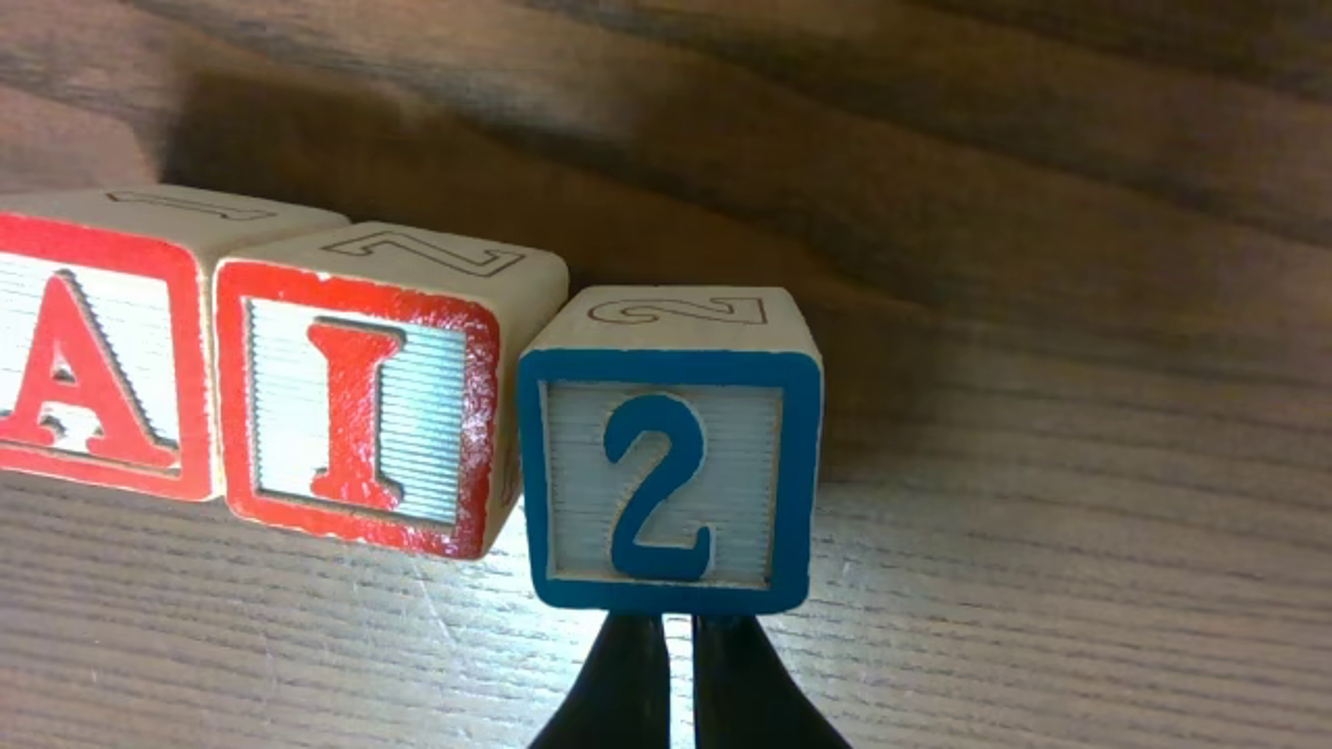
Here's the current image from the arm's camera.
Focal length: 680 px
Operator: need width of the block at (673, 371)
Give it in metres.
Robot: around 0.030 metres
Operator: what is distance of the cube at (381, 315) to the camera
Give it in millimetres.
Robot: around 65 millimetres
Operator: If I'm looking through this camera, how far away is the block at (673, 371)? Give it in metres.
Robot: around 0.066 metres
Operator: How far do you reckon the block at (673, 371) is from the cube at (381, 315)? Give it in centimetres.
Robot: around 2.9 centimetres
